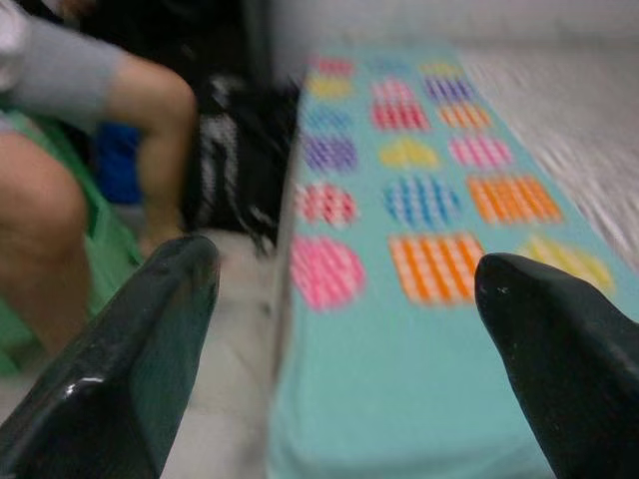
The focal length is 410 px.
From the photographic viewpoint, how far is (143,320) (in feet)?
0.209

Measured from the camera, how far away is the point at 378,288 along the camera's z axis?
538 millimetres

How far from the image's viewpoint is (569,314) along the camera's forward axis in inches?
2.69

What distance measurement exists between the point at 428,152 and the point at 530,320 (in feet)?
2.607

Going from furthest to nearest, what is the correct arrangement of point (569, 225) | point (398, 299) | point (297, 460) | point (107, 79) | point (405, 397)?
1. point (107, 79)
2. point (569, 225)
3. point (398, 299)
4. point (405, 397)
5. point (297, 460)

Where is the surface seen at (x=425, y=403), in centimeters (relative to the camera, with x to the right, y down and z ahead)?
(10.2, 16.8, 41.2)

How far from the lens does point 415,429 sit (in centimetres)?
39.1

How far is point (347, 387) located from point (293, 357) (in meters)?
0.068

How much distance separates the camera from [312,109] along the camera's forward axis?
978mm

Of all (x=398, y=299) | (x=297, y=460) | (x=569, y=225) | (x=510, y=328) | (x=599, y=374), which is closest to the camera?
(x=599, y=374)

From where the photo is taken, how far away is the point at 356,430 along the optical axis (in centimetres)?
39.2

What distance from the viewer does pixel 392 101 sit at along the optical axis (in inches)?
40.25

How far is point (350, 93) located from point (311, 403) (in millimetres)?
850

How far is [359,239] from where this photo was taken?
61.9cm

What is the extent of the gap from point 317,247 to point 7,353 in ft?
2.526

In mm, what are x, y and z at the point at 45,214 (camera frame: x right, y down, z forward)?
(-385, -34, 553)

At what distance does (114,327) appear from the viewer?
0.062 metres

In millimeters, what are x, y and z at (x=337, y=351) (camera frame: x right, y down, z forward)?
(14, 129, 462)

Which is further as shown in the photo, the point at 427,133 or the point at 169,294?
the point at 427,133

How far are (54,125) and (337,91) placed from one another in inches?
25.89

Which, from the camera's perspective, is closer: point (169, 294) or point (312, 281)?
point (169, 294)

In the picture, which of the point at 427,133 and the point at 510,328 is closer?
the point at 510,328

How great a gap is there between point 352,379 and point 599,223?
1.606 ft
